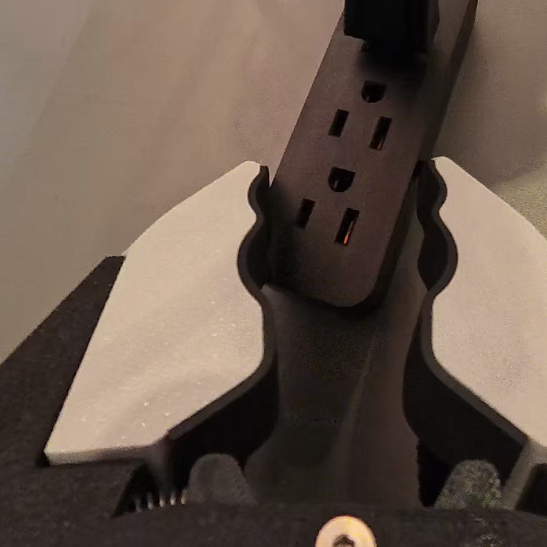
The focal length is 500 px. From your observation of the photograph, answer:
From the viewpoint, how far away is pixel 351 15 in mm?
123

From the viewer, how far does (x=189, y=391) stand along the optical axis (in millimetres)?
74

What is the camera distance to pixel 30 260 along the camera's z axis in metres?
0.185

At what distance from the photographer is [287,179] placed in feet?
0.443

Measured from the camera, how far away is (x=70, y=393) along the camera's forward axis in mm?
76

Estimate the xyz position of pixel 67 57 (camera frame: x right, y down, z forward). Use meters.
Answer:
(-0.079, -0.086, 0.199)

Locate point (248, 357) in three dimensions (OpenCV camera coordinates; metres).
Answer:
(-0.003, 0.011, 0.078)

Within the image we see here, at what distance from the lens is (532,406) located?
0.066m

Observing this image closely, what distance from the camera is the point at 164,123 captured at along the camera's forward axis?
182mm

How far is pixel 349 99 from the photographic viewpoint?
133mm

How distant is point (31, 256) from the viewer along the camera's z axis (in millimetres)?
185
